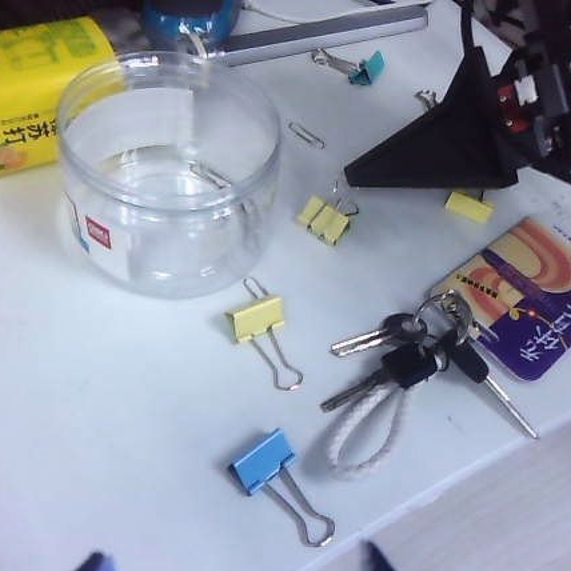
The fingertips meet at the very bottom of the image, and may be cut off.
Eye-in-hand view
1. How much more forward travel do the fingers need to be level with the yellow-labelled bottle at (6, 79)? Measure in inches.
9.2 in
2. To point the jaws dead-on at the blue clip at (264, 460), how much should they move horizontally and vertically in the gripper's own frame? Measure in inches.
left by 0.2 in, then down by 3.6 in
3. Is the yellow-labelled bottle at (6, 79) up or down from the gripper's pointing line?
up
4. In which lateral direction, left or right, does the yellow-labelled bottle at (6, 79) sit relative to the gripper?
left
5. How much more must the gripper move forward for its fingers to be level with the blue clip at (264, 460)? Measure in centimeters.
12.5 cm
